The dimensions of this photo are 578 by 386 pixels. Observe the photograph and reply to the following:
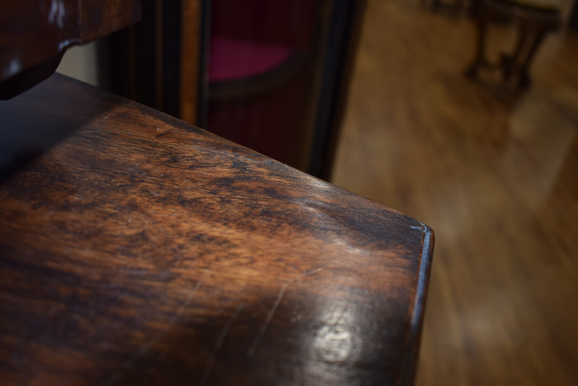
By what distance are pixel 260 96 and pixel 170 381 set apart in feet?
4.24

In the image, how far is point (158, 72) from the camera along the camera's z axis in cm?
97

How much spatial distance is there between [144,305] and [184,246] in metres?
0.05

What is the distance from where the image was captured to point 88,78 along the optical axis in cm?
90

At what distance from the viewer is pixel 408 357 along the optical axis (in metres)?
0.28

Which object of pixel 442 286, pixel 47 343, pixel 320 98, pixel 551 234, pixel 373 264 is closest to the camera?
pixel 47 343

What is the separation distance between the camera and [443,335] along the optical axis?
155 centimetres

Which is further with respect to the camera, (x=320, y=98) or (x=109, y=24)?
(x=320, y=98)

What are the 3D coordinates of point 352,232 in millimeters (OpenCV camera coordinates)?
(45, 28, 348)

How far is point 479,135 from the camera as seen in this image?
2873 mm

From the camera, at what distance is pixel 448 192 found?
226 cm

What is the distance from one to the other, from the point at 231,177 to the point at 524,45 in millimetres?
3750

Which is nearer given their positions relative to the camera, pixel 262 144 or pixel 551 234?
pixel 262 144

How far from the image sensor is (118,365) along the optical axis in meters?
0.26

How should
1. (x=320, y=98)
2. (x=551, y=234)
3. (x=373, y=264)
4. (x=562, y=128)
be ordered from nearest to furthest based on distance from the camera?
(x=373, y=264)
(x=320, y=98)
(x=551, y=234)
(x=562, y=128)

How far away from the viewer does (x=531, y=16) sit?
3102mm

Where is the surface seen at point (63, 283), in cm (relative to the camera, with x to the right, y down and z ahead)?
(-13, 5, 29)

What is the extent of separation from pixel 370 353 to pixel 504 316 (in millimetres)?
1563

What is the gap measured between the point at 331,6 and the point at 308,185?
3.53 feet

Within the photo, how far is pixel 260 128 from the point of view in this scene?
154 cm

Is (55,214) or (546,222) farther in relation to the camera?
(546,222)

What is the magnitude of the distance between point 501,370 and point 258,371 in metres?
1.43

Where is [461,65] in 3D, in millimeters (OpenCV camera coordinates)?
(1413, -1045, 3954)
